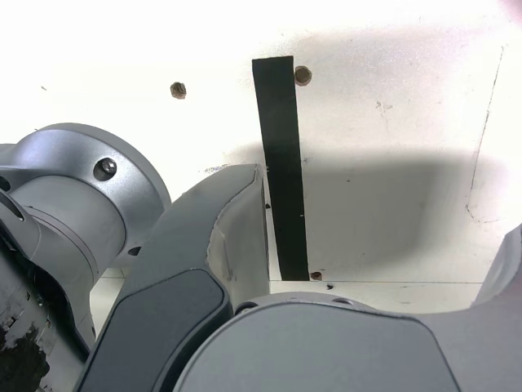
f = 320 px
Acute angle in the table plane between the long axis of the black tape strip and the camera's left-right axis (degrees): 82
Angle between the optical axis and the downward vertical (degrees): 33
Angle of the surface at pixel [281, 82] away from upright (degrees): 89
